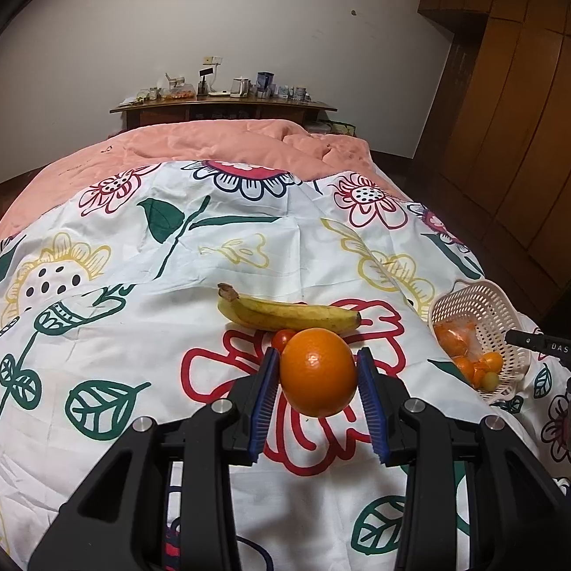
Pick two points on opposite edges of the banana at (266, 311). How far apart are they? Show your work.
True size ~ 11.4 cm
Opposite edges: (217, 301), (352, 330)
Size in pixels = sqrt((352 - 217)**2 + (330 - 301)**2) = 138 px
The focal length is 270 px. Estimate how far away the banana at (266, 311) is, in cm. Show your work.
Distance from the camera = focal length * true size / size in pixels = 270 * 11.4 / 138 = 22.3 cm
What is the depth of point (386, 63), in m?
2.155
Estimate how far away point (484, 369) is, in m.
0.322
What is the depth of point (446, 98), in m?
2.398
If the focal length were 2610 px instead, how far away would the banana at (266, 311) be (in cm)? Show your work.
Distance from the camera = focal length * true size / size in pixels = 2610 * 11.4 / 138 = 215.6 cm
